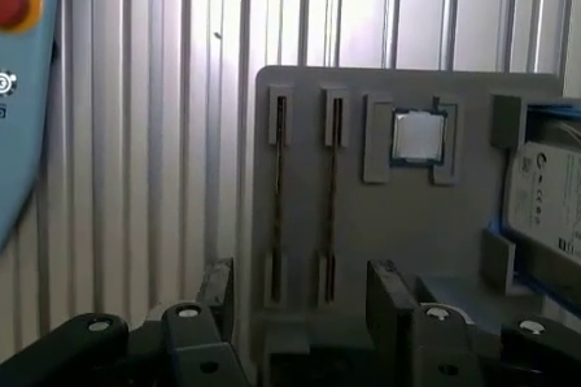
the square silver processor chip at [419, 129] width (centimeters) ... 3.3
depth to the square silver processor chip at [419, 129] (centimeters) ... 33.5
